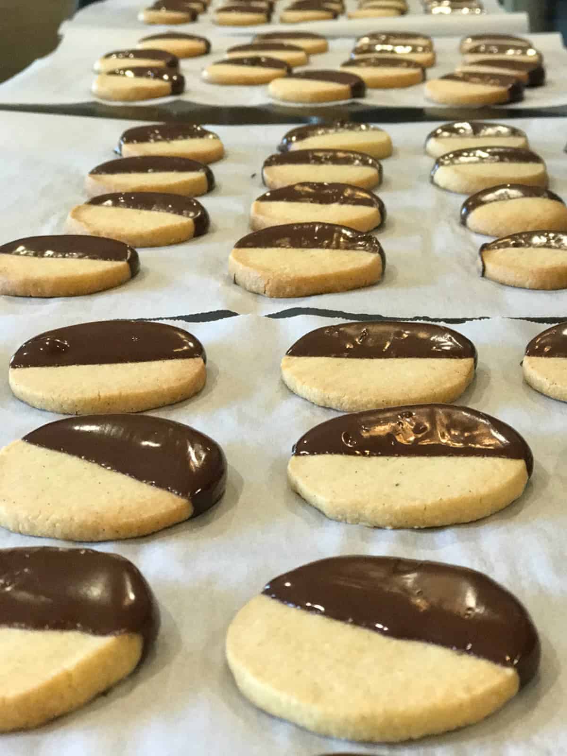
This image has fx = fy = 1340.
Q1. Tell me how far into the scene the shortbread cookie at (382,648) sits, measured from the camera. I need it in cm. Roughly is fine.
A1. The depth is 29 centimeters.

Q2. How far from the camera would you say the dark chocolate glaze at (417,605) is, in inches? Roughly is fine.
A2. Somewhere near 12 inches.

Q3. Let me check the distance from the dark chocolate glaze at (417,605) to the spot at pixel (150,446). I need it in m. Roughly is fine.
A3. About 0.09 meters.

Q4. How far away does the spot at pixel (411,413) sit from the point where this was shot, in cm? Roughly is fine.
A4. Around 36 centimeters.

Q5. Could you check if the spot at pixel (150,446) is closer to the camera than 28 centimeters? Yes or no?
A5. No

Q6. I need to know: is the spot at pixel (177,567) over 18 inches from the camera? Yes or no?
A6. No

